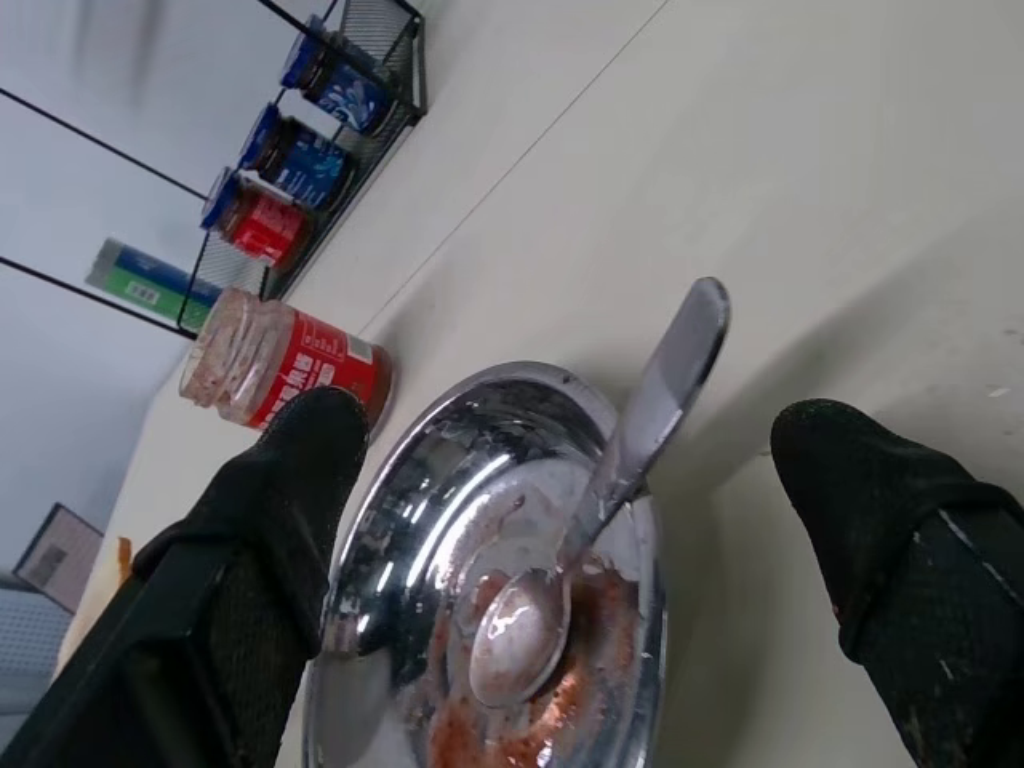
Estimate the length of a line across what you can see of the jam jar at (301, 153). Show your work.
Actual span ≈ 5.3 cm
Edges: (280, 189), (314, 133)
Span in pixels = sqrt((314 - 280)^2 + (189 - 133)^2) = 66 px
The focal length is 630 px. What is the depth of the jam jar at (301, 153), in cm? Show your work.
Distance = focal length * actual span / span in pixels = 630 * 5.3 / 66 = 50.6 cm
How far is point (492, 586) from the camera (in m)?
0.18
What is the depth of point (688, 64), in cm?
21.3
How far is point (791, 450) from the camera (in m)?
0.09
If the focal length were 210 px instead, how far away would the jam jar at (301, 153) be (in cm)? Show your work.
Distance = focal length * actual span / span in pixels = 210 * 5.3 / 66 = 16.9 cm
